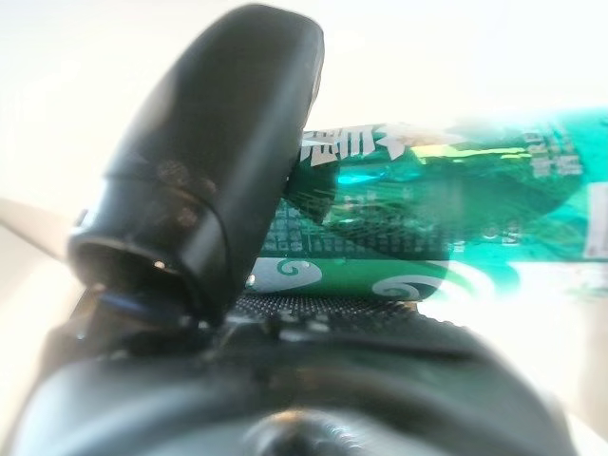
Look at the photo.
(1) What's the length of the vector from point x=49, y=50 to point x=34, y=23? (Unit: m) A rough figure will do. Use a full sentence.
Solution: Point x=49, y=50 and point x=34, y=23 sit about 0.02 m from each other.
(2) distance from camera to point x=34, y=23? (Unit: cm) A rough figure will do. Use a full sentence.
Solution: The range from the camera to point x=34, y=23 is 24 cm.
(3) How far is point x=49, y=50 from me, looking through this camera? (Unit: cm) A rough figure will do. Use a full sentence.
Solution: The distance from the camera to point x=49, y=50 is 26 cm.
